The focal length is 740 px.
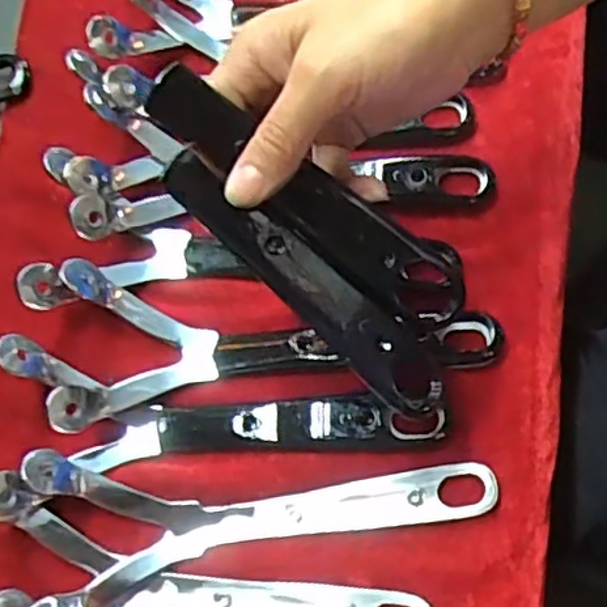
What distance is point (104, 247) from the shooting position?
0.421 meters

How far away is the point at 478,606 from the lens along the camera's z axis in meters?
0.342

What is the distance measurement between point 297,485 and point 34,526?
12.7 centimetres

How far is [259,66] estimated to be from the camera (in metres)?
0.291

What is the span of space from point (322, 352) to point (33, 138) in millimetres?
218

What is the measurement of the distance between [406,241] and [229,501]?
164 mm

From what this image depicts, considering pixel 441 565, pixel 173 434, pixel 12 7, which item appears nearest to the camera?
pixel 441 565

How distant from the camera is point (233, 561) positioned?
1.205ft

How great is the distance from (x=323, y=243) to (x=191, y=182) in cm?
5.6

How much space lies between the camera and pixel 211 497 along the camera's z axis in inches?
14.86

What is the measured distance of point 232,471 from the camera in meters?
0.380

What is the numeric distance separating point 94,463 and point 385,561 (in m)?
0.155

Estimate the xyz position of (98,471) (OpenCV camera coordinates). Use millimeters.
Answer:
(-102, 86, 388)

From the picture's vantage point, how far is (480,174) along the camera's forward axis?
1.345 ft

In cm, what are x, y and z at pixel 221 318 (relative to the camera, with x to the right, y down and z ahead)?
(-4.3, 0.9, 41.4)

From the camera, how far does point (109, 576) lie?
1.208 ft

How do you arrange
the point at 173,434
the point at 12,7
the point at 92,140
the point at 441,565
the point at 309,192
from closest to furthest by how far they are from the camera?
the point at 309,192 < the point at 441,565 < the point at 173,434 < the point at 92,140 < the point at 12,7

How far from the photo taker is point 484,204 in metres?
0.411

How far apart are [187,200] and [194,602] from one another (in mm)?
199

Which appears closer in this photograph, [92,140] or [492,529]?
[492,529]

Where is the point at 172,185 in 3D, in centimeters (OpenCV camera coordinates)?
(-4.7, -4.3, 28.9)

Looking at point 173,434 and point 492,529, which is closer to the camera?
point 492,529

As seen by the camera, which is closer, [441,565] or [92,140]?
[441,565]
